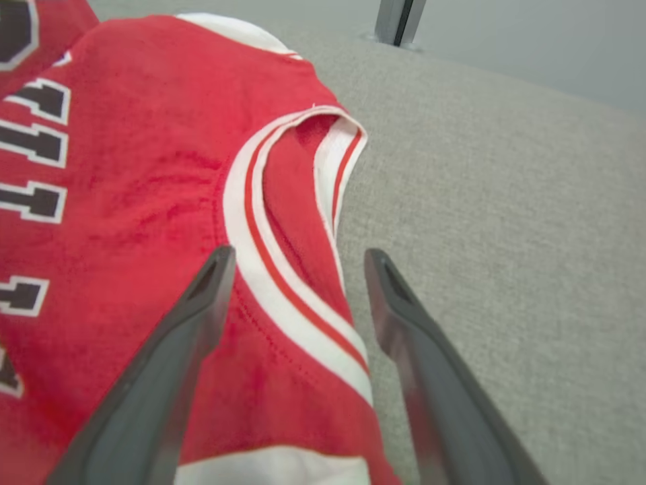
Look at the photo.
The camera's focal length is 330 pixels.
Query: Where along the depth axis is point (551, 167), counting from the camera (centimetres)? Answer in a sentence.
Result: In camera coordinates, point (551, 167) has a depth of 19.2 centimetres.
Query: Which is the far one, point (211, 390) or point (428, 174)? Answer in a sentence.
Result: Of point (211, 390) and point (428, 174), the more distant from the viewpoint is point (428, 174).
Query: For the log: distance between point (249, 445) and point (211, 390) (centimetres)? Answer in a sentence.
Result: The actual distance between point (249, 445) and point (211, 390) is close to 2.0 centimetres.
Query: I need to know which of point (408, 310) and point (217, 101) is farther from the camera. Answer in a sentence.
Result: Out of point (408, 310) and point (217, 101), the one further from the camera is point (217, 101).
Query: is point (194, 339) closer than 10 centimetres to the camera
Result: Yes.
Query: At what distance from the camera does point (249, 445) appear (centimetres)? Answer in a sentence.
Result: The depth of point (249, 445) is 8.6 centimetres.
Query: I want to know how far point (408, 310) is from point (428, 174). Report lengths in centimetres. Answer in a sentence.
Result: As the crow flies, point (408, 310) to point (428, 174) is 11.1 centimetres.
